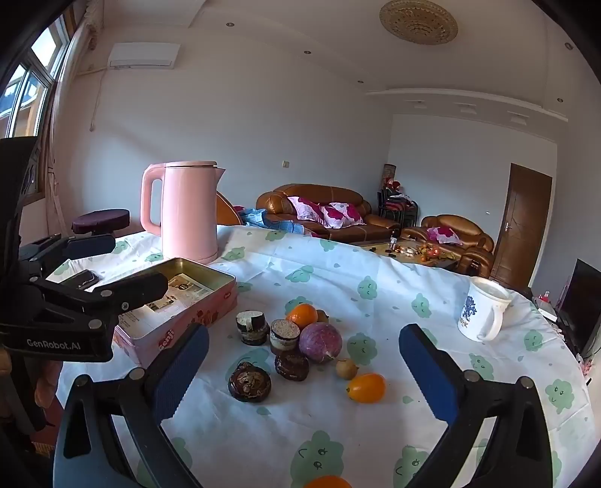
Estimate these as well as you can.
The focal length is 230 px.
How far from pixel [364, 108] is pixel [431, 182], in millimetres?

About 1865 mm.

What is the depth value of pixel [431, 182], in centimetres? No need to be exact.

It's 372 cm away.

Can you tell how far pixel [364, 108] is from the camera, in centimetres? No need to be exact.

That's 349 cm.

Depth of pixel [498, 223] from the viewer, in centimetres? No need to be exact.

Maybe 287 cm.

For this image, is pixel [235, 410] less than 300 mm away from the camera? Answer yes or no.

Yes

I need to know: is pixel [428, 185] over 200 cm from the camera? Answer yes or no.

Yes

